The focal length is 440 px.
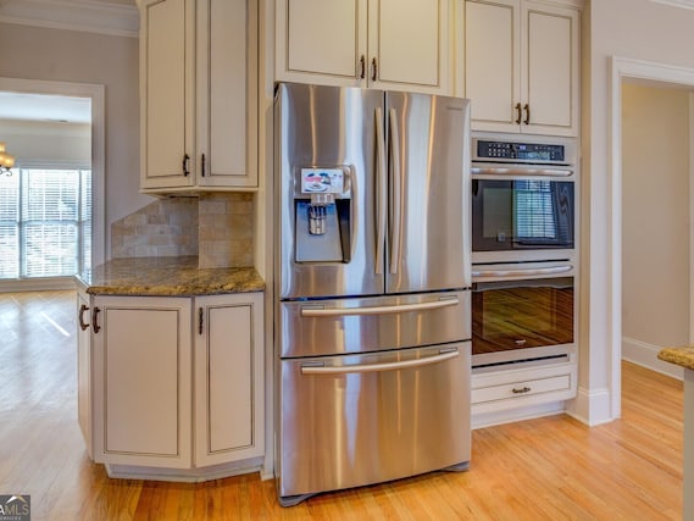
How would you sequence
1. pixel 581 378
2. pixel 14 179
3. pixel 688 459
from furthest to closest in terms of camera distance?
pixel 14 179 → pixel 581 378 → pixel 688 459

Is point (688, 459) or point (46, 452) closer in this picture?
point (688, 459)

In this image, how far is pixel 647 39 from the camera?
8.92 ft

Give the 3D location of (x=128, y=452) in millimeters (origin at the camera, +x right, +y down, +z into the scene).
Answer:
(-977, 856, 1971)

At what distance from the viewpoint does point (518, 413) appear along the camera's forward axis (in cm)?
270

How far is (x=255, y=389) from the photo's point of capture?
2.02 meters

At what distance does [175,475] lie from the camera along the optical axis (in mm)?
2053

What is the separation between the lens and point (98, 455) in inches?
77.7

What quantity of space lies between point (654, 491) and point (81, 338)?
2.76 m

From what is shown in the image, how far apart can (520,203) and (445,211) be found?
27.0 inches

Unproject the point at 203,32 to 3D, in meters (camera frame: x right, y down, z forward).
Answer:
(-0.70, -1.10, 2.14)

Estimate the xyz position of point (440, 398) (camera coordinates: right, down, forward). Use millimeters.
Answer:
(434, 638, 2053)

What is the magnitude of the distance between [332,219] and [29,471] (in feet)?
6.14

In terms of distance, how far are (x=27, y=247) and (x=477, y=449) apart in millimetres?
8223

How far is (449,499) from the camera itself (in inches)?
76.2

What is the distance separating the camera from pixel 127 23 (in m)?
3.03

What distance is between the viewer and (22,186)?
7.54 meters

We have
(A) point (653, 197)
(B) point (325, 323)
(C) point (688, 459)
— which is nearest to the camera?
(C) point (688, 459)

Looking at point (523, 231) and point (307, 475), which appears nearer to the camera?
point (307, 475)

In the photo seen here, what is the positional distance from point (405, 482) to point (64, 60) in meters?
3.35

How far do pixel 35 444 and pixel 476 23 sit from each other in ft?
10.7

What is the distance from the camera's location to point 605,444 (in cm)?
241

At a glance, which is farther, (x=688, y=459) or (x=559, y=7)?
(x=559, y=7)
